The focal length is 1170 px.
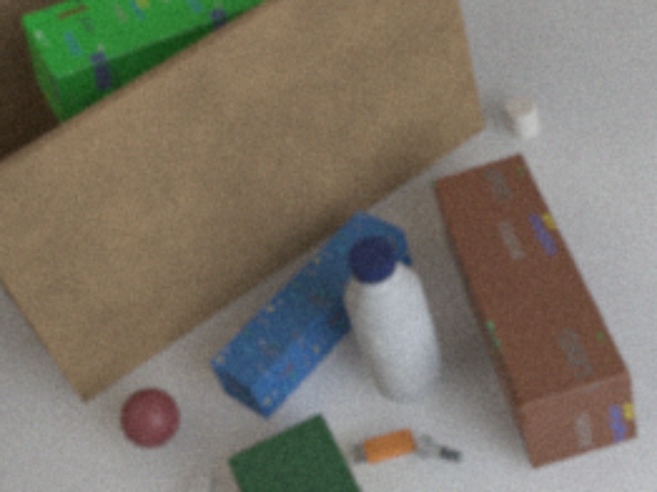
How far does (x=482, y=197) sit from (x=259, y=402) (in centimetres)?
21.5

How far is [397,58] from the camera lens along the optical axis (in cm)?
89.0

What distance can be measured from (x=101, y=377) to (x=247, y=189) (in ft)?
0.59

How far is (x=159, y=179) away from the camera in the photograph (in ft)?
2.69

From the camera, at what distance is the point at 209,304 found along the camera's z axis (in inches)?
35.79

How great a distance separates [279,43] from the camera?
2.682 ft

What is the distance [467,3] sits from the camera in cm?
111.7

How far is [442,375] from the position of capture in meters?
0.82

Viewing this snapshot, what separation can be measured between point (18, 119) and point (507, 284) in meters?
0.52

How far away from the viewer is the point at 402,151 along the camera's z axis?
3.101ft

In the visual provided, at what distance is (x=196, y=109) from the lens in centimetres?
80.6

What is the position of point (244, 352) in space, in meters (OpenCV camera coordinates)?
(-0.060, 0.076, 0.831)

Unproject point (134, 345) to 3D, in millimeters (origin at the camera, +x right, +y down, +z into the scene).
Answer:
(-147, 75, 885)

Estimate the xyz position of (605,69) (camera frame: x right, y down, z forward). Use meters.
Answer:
(0.240, -0.153, 1.004)

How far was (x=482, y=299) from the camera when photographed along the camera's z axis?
77.1 centimetres
